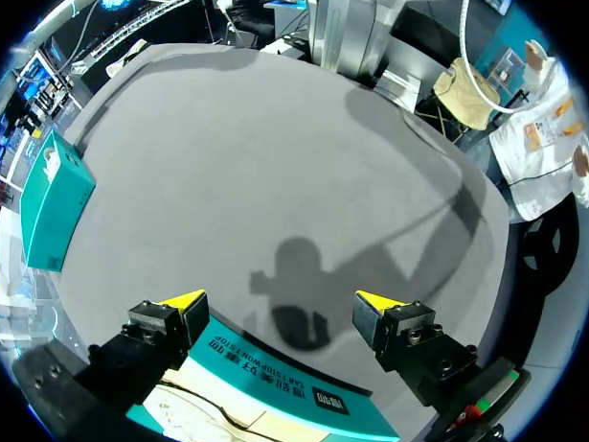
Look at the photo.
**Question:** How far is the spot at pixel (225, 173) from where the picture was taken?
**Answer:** 34.5 centimeters

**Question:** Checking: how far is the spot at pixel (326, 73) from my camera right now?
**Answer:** 43.1 centimeters

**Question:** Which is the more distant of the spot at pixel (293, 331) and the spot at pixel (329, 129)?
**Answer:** The spot at pixel (329, 129)

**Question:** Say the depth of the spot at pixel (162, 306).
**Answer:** 7.1 centimeters

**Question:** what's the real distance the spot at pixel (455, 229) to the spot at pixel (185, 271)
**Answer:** 53.6 centimeters

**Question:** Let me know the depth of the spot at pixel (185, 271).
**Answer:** 29.7 centimeters

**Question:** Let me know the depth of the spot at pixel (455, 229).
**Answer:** 33.7 centimeters

